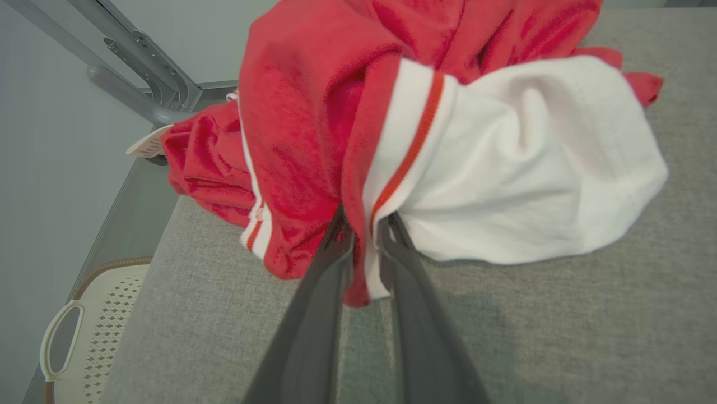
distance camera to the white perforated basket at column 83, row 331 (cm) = 42.9
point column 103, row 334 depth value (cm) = 45.0
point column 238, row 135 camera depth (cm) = 13.3
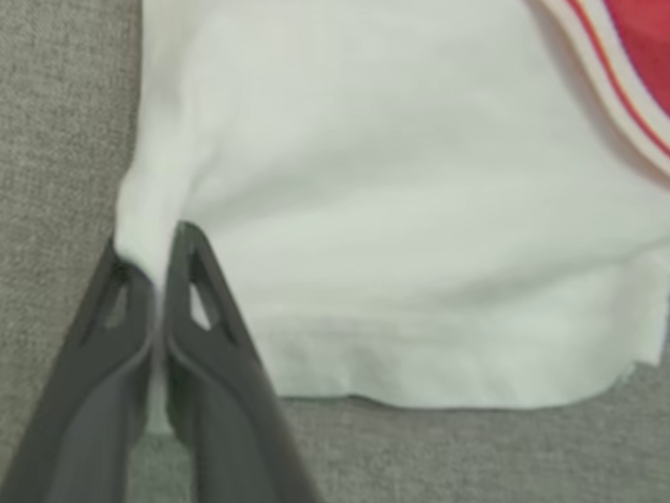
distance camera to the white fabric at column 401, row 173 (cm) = 14.7
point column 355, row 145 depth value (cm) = 14.0
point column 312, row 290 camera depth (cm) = 13.2
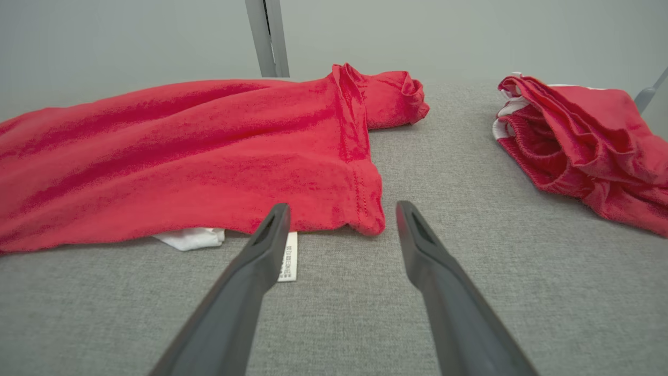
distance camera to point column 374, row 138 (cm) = 24.3
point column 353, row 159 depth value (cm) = 19.9
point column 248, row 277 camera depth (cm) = 7.2
